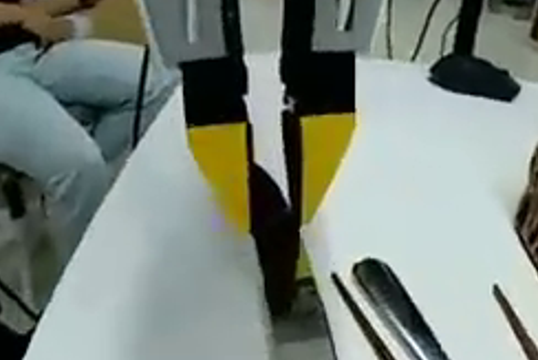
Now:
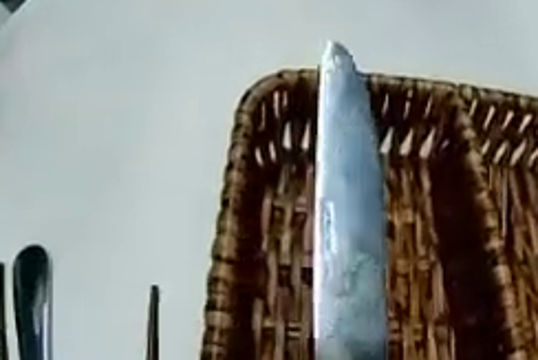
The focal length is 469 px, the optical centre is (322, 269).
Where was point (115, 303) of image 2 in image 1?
[473, 296]
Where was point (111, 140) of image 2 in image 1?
[386, 190]
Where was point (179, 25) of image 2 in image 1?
[373, 117]
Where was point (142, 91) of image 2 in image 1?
[383, 160]
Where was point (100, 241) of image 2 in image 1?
[431, 256]
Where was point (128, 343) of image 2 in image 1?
[499, 321]
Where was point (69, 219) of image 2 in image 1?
[391, 240]
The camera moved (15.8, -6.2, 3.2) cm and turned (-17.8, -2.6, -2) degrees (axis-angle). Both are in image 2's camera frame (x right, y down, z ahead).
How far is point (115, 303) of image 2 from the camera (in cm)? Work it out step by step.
Same point in image 1: (473, 296)
Lens distortion: too large to triangulate
Estimated depth ≈ 16.7 cm
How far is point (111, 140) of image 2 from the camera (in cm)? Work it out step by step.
Same point in image 1: (386, 190)
Lens distortion: too large to triangulate
Estimated depth ≈ 21.2 cm
